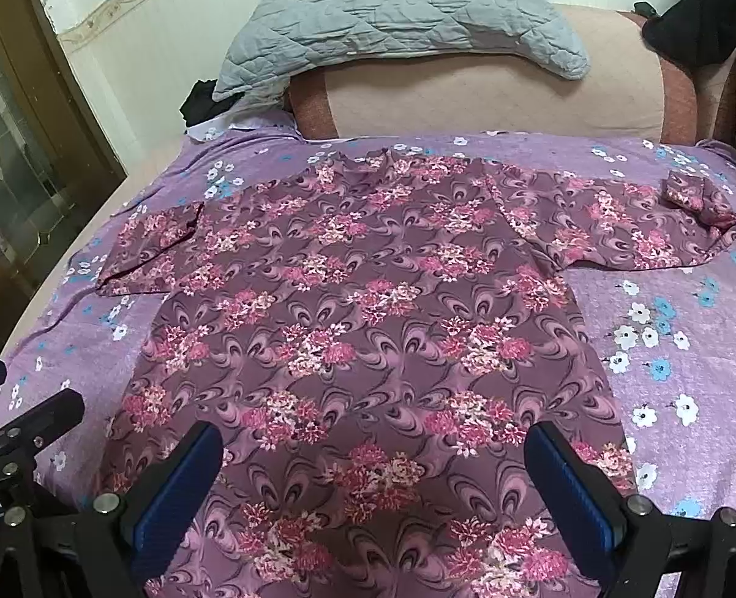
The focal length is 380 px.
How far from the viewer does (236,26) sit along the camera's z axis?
2.555 ft

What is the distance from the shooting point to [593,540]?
0.194 ft

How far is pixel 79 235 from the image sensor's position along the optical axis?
0.72 meters

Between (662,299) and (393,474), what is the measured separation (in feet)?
0.98

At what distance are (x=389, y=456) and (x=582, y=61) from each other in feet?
2.04

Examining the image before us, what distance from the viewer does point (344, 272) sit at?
1.298 feet

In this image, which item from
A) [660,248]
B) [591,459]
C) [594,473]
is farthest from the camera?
[660,248]

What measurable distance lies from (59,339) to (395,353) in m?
0.52

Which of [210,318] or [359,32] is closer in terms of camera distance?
[210,318]

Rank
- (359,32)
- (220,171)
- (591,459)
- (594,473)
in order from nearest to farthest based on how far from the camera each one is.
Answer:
(594,473) < (591,459) < (359,32) < (220,171)

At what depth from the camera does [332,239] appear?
43.6 cm

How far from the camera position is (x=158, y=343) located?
0.37 metres

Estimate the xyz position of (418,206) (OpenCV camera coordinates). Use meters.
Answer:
(0.061, -0.113, 0.446)

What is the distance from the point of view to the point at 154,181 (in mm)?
683

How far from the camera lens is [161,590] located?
0.21 metres

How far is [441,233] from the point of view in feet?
1.33

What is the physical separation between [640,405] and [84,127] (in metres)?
1.53

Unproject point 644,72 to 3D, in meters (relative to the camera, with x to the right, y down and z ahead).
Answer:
(0.481, -0.407, 0.438)

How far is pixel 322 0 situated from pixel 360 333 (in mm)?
599

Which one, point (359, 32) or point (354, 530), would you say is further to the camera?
point (359, 32)

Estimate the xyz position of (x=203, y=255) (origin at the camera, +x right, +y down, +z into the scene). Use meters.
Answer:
(-0.217, -0.059, 0.464)

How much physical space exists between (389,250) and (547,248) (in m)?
0.17

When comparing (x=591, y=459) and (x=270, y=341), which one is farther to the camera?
(x=270, y=341)
